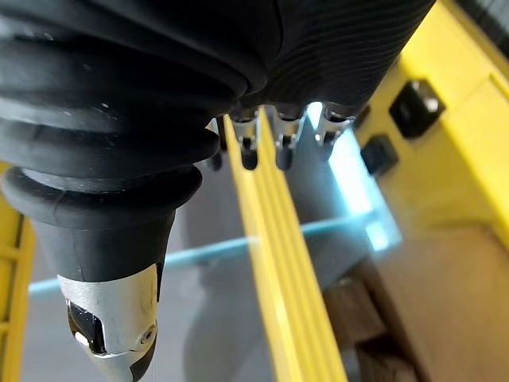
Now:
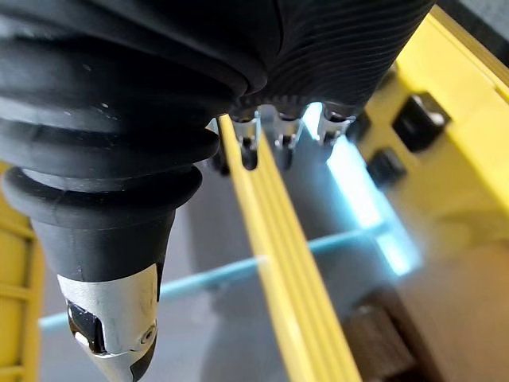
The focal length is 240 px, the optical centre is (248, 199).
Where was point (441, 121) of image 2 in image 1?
[436, 108]
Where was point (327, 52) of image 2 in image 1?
on the gripper
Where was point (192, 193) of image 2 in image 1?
on the gripper
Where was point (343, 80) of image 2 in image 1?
on the gripper
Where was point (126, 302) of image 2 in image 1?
on the gripper
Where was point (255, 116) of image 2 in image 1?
on the gripper
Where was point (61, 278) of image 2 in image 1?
on the gripper
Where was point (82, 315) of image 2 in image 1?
on the gripper
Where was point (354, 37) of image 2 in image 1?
on the gripper
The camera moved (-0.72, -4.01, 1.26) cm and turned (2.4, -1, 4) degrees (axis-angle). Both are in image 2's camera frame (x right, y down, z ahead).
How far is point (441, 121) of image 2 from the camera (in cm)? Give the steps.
In image 1: (436, 108)
Lens distortion: small
With the camera's turn undone = (436, 108) rotated by (-2.4, 1, -4) degrees = (433, 105)
Disparity in y = 105 - 121 = -16 px
Pixels from centre = 105 - 199 = -94 px
Depth = (focal length · move down - pixels from centre · move ahead) / disparity = (240 · (-4.01) - (-94) · 1.26) / (-16) = (-962.4 - (-118.44)) / (-16) = -843.96 / (-16) = 52.7 cm
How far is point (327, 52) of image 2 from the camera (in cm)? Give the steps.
In image 1: it moves with the camera, so can't triangulate
Depth ≈ 7.5 cm
